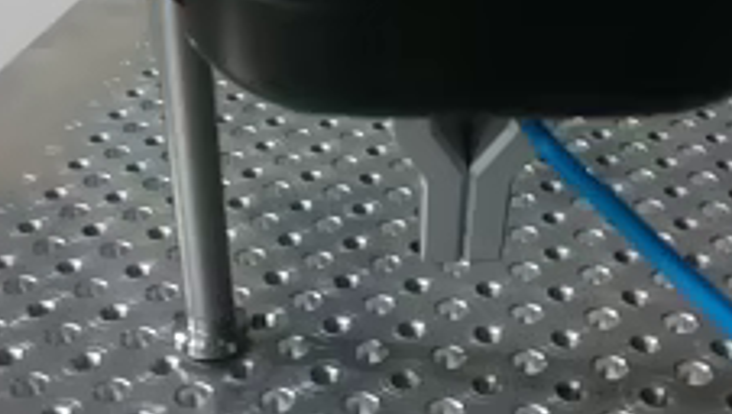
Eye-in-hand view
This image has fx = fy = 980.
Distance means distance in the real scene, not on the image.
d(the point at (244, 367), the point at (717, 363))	0.118 m
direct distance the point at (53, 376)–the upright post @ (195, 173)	0.066 m
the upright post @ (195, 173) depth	0.222 m
